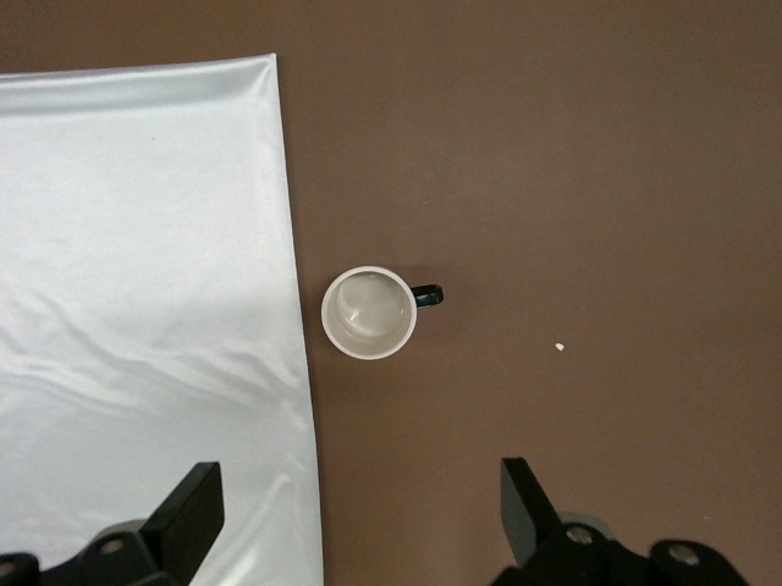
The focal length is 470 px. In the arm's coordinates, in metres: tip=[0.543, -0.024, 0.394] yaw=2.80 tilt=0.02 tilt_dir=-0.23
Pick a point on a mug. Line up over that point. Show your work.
Mug: pixel (370, 305)
Where the gripper would land: (388, 306)
Error right in the image ≈ -0.021 m
Error up in the image ≈ 0.000 m
Image right, in the arm's axes = (cos(yaw), sin(yaw)) = (cos(2.80), sin(2.80)) = (-0.942, 0.335)
Image up, in the arm's axes = (-sin(yaw), cos(yaw)) = (-0.335, -0.942)
Move = error right × image right + error up × image up = -0.021 × (-0.942, 0.335) + 0.000 × (-0.335, -0.942) = (0.020, -0.007) m
Target = tip + move = (0.543, -0.024) + (0.020, -0.007) = (0.563, -0.031) m
Distance to move = √(0.020² + (-0.007)²) = 0.021 m
Lined up before moving (within 0.02 m)? 0.021 ≥ 0.02, so no
